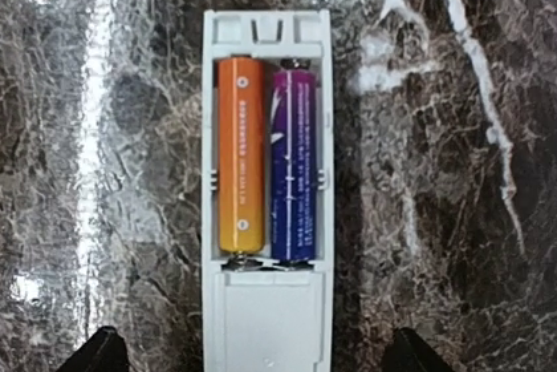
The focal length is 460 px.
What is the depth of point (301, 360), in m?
0.092
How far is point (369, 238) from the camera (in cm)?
11.7
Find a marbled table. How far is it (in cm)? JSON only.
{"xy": [4, 136], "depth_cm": 12.3}
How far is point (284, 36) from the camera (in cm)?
10.1
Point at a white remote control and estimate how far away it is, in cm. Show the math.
Location: (265, 322)
Edges: (202, 225), (333, 225)
Size in the image = 333 - 202 = 131 px
True size ≈ 2.9 cm
Depth = focal length * true size / size in the image = 460 * 2.9 / 131 = 10.2 cm
